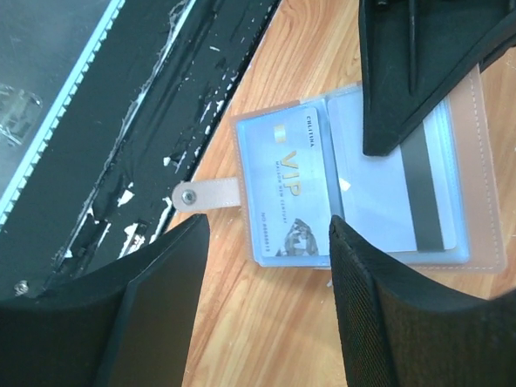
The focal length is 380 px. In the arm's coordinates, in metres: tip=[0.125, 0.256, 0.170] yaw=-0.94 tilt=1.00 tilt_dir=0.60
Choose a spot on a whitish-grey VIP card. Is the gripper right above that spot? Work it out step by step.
Whitish-grey VIP card: at (279, 134)
Spot straight below the gripper: (262, 225)
Offset right in the image ≈ 0.009 m
Offset up in the image ≈ 0.055 m
Image right, in the arm's axes = (cos(yaw), sin(yaw)) = (cos(-0.94), sin(-0.94)) = (0.590, -0.808)
Image up, in the arm's axes = (-sin(yaw), cos(yaw)) = (0.808, 0.590)
Move = offset right * image right + offset up * image up = 0.009 * (0.590, -0.808) + 0.055 * (0.808, 0.590) = (0.050, 0.025) m
New position = tip + move = (0.125, 0.256) + (0.050, 0.025) = (0.175, 0.281) m
Length of the move = sqrt(0.050^2 + 0.025^2) = 0.056 m
Lined up (within 0.02 m)? 0.056 >= 0.02, so no
